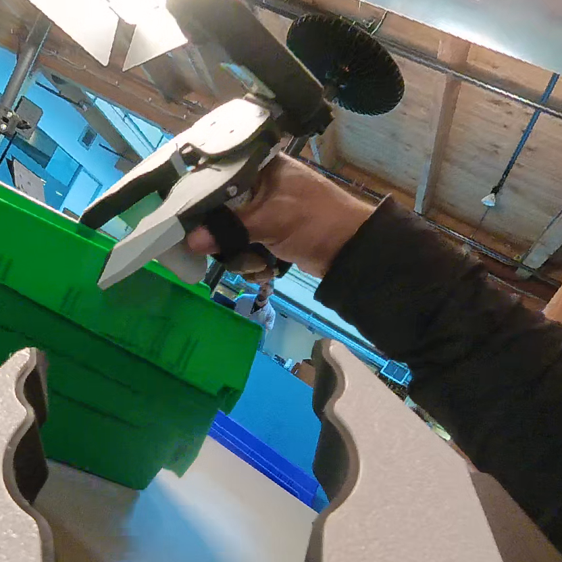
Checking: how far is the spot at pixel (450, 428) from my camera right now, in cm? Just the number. 41.8
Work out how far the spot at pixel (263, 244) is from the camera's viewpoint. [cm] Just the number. 41.0
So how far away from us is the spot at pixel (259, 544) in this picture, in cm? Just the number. 46.0
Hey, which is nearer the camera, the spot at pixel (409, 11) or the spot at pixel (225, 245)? spot at pixel (225, 245)
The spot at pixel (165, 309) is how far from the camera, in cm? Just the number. 35.9
